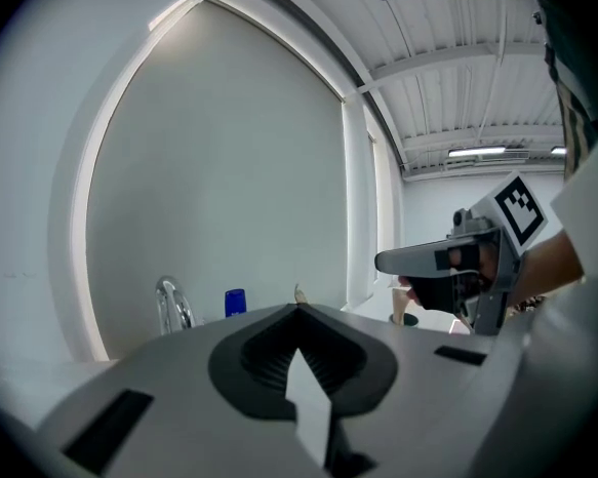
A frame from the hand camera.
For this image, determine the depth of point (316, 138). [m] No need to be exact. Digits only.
0.94
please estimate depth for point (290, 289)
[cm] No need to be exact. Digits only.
78
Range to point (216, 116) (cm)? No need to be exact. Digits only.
45
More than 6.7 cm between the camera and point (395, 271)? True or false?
True
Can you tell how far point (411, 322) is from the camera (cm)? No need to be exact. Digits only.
31
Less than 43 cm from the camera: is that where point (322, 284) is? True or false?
False
